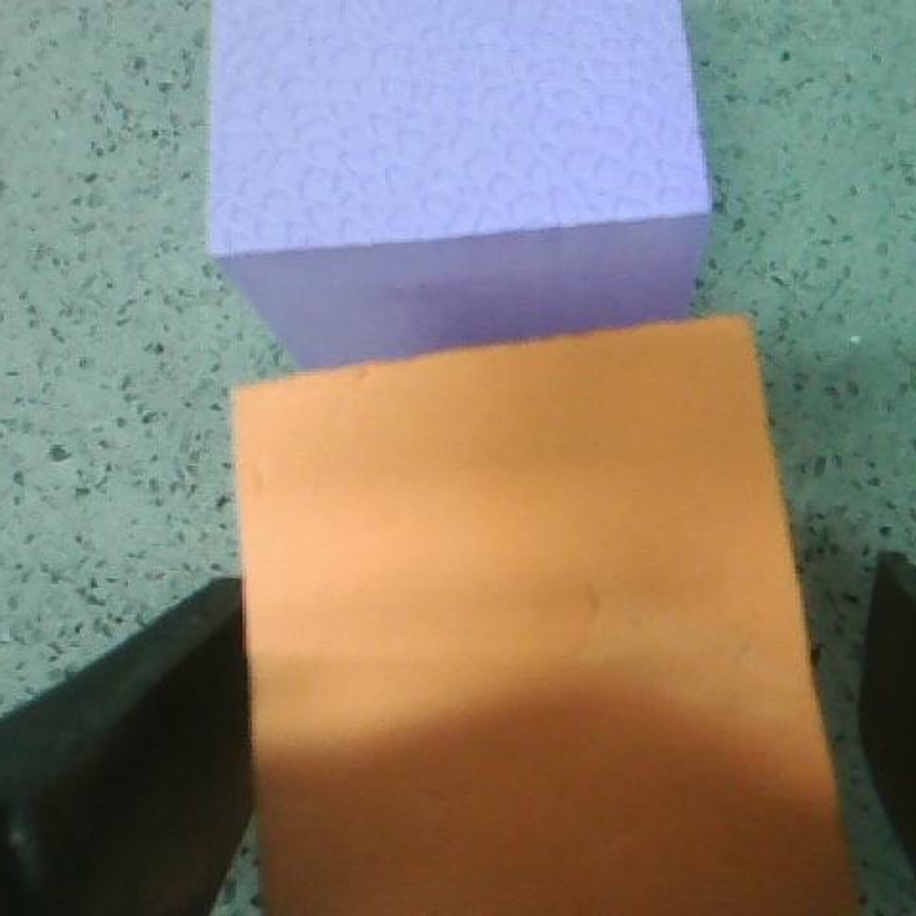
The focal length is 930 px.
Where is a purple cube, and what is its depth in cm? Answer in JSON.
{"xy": [445, 172], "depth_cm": 11.4}
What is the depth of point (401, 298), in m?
0.126
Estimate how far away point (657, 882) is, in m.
0.088
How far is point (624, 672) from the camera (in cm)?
9.3
